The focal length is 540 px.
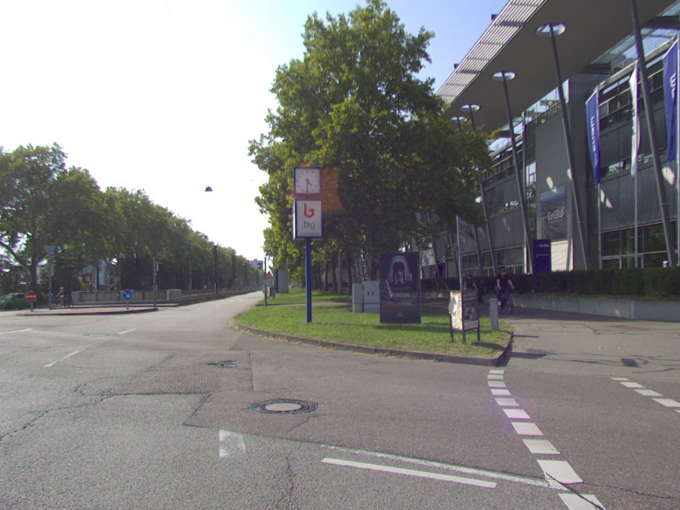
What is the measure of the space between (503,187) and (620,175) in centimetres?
2203

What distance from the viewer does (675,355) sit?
1081cm

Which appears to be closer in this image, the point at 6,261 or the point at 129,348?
the point at 129,348

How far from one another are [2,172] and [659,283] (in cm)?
6154

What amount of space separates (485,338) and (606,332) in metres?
4.31

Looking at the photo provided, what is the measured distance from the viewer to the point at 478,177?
34167mm

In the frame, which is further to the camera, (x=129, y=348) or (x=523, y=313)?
(x=523, y=313)

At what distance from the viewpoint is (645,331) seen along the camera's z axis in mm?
14872

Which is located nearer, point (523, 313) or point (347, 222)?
point (523, 313)

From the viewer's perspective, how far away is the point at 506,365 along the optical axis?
10.4m

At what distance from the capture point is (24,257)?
58.0 metres

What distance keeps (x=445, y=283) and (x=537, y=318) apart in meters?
21.6

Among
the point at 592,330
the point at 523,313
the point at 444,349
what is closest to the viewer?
the point at 444,349

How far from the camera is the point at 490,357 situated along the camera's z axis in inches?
422

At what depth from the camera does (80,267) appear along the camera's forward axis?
71377 millimetres

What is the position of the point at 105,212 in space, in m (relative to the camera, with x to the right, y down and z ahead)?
(-24.76, -4.38, 57.65)

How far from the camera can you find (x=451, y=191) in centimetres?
2706

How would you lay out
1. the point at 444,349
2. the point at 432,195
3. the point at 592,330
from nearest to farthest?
1. the point at 444,349
2. the point at 592,330
3. the point at 432,195

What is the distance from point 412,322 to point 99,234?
55.5 m

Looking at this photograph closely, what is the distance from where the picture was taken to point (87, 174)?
200ft

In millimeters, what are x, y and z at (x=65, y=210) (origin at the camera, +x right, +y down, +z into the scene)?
(-28051, -4409, 55820)

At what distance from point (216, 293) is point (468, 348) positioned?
204ft

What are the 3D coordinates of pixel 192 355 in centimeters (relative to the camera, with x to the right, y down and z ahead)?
(-322, 215, 1180)
